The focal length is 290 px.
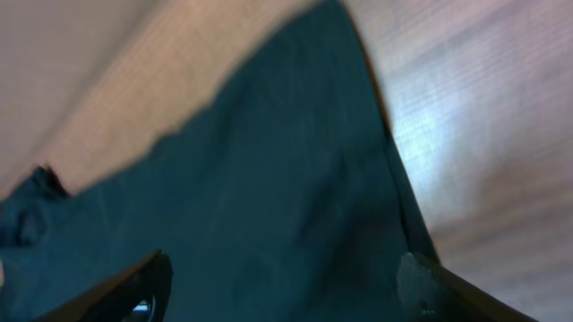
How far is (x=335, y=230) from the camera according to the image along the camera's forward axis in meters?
0.18

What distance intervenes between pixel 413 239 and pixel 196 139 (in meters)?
0.17

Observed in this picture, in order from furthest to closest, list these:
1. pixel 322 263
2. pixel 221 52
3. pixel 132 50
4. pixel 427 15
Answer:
1. pixel 132 50
2. pixel 221 52
3. pixel 322 263
4. pixel 427 15

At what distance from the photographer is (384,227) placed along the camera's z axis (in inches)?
6.40

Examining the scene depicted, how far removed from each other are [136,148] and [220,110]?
0.11 metres

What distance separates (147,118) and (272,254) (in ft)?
0.56

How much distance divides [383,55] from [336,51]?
0.03m

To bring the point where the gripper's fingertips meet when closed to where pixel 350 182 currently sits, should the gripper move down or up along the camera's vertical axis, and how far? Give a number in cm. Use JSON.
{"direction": "up", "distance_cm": 2.2}

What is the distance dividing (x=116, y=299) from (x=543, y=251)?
0.17 m

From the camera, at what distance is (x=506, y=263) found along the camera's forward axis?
0.14m

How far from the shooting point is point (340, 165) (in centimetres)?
17.3

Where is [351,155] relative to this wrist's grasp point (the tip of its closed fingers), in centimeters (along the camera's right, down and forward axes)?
(4.0, -3.8, 7.6)

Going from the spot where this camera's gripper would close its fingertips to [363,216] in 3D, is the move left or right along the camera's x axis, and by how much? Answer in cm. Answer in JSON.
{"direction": "right", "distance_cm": 4.6}

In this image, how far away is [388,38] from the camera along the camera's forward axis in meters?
0.16

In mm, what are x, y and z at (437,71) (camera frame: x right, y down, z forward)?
(79, -46, 149)

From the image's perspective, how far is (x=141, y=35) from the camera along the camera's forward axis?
27.1cm

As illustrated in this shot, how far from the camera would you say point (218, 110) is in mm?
225

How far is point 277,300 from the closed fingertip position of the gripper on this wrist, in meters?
0.12

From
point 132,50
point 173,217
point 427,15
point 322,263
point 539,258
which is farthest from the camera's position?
point 132,50

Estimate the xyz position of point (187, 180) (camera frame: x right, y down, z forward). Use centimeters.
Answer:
(-8.0, 1.7, 24.1)

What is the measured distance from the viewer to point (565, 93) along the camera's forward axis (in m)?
0.12

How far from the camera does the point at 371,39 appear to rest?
0.546ft

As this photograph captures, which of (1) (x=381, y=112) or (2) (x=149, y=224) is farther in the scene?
(2) (x=149, y=224)

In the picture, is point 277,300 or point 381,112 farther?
point 277,300

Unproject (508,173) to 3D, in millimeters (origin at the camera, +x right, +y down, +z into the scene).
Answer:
(105, 6, 135)

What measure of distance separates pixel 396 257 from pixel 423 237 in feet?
0.06

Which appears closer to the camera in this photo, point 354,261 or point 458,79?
point 458,79
